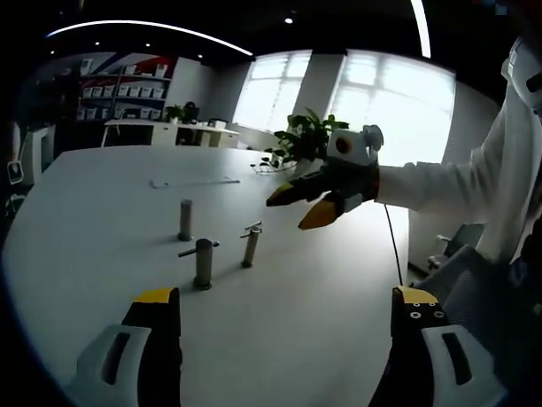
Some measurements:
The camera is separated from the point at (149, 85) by 3478 mm.
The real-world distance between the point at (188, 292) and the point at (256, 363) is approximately 116 mm.
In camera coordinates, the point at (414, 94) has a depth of 1615 mm.
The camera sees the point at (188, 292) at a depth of 195 mm.
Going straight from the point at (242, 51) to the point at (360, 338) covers 4862 mm.
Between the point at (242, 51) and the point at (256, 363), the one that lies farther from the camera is the point at (242, 51).
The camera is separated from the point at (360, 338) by 178 mm.
